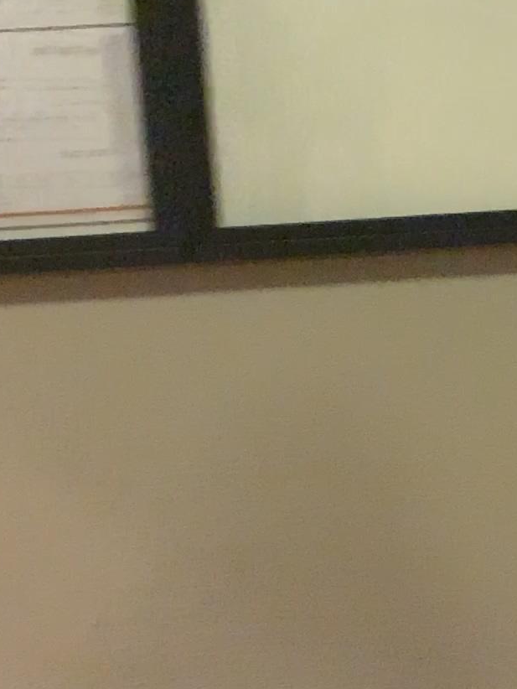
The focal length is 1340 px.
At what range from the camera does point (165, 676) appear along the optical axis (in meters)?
2.34

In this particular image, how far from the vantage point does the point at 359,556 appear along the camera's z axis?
7.39ft

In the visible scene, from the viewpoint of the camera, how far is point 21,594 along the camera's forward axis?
2.30 metres

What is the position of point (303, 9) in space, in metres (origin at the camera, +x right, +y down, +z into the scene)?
(0.06, -0.50, 1.96)

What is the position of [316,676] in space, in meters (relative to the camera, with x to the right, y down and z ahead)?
(0.10, 0.55, 2.33)

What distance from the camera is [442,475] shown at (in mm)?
2201

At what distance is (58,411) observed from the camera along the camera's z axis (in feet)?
7.20

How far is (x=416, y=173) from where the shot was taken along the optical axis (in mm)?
2038

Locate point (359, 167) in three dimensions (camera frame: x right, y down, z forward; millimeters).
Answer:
(155, -270, 2038)

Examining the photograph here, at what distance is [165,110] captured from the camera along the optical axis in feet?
6.57

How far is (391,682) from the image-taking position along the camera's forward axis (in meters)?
2.33

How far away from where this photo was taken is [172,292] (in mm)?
2105

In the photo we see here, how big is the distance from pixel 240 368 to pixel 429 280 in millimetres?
329
